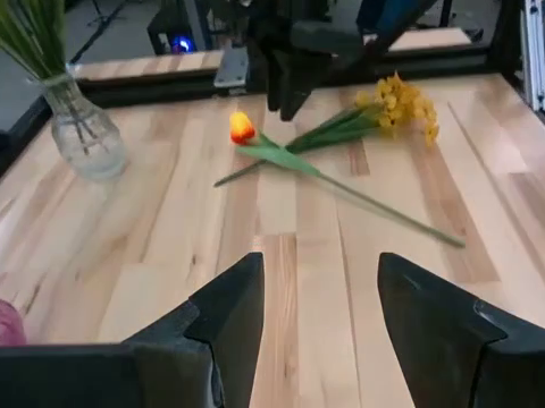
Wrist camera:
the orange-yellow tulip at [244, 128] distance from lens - 0.48 metres
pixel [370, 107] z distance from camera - 0.48 metres
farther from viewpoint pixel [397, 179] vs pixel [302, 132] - pixel [302, 132]
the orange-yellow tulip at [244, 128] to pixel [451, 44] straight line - 0.41 metres
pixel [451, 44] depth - 0.62 metres
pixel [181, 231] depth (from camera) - 0.40 metres
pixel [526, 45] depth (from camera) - 0.48 metres
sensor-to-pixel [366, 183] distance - 0.42 metres
